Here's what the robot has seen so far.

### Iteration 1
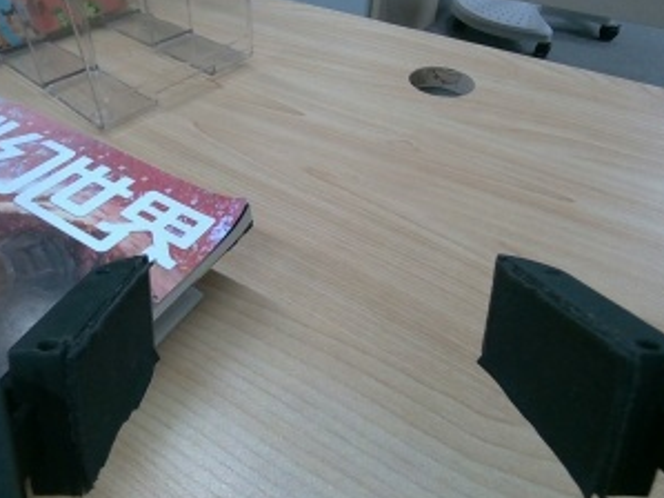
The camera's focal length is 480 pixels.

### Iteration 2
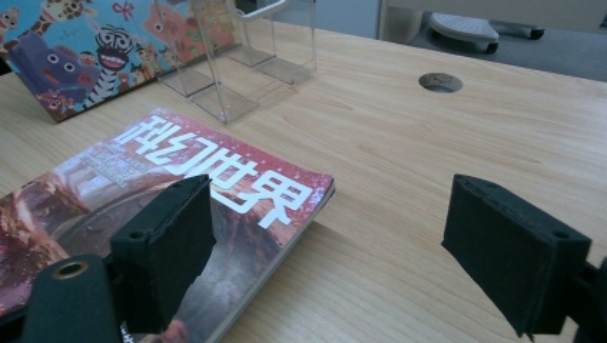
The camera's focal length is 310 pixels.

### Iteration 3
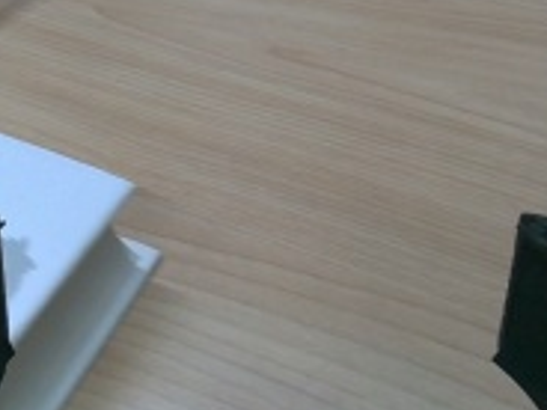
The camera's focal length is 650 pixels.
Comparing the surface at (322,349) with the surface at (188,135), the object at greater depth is the surface at (188,135).
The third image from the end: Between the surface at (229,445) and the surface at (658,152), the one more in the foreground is the surface at (229,445).
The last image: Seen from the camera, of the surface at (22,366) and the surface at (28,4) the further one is the surface at (28,4).
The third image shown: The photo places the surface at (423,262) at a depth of 20.0cm.
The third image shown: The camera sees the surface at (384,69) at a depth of 26.0cm.
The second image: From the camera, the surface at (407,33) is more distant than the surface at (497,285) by 168.2cm.
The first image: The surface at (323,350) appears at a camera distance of 20.5cm.
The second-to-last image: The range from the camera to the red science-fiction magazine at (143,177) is 21.3cm.
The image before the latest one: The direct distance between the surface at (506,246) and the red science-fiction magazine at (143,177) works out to 21.1cm.
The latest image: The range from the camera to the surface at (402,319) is 18.8cm.
